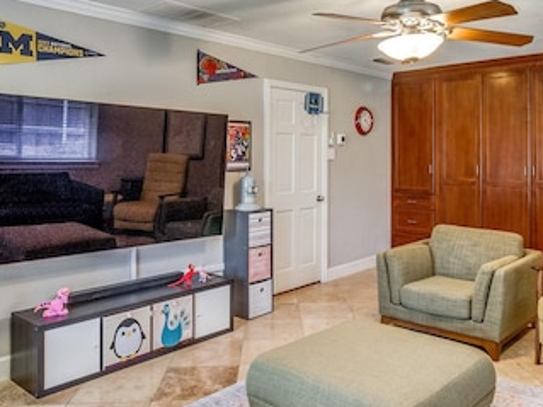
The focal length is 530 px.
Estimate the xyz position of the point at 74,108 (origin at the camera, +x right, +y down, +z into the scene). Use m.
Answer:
(-1.19, -0.58, 3.19)

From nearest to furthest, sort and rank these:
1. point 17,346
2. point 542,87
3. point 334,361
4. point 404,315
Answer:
point 334,361
point 17,346
point 404,315
point 542,87

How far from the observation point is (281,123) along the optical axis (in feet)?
16.3

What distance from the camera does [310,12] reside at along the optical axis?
3643mm

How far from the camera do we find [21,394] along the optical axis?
316cm

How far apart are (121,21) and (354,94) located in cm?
290

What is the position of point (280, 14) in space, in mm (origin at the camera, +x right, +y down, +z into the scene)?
(65, -1359, 3695)

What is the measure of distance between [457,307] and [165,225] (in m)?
2.11

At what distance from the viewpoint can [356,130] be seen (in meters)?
5.86

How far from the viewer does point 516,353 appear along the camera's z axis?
11.9ft

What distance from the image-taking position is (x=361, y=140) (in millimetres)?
5945

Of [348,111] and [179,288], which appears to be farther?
[348,111]

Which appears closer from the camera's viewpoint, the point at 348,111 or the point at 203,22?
the point at 203,22

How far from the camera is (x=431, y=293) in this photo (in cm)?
370

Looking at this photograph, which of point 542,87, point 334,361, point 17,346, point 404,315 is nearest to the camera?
point 334,361

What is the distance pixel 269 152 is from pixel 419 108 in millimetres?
2208

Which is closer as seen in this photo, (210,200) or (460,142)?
(210,200)

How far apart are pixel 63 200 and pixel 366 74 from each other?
3.88 m

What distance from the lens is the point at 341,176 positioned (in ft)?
18.7

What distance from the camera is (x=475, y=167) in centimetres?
561

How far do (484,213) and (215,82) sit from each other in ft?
10.6

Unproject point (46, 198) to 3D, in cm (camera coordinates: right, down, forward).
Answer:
(-131, -4, 314)

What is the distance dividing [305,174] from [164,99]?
1795 millimetres
